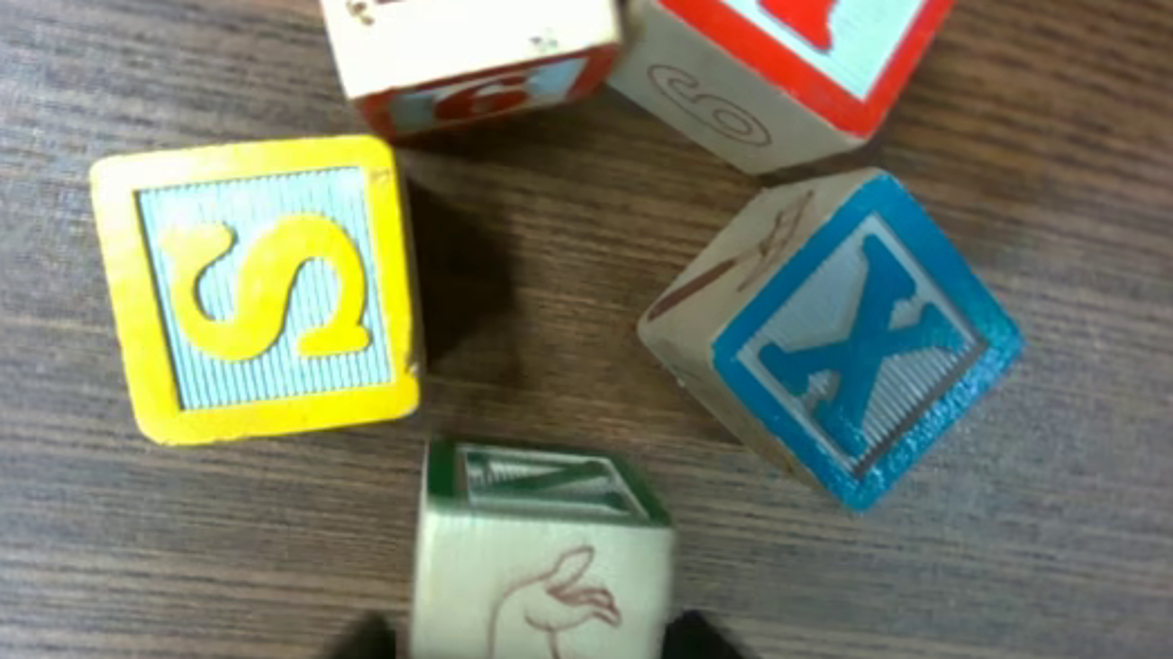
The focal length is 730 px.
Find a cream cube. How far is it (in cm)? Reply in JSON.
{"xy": [547, 536], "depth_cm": 8.4}
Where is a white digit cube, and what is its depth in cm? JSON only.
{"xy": [457, 55], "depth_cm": 7.3}
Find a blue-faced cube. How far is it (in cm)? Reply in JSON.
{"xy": [832, 331], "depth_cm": 8.3}
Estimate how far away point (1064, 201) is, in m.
0.117
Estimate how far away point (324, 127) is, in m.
0.101
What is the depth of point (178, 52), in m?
0.097
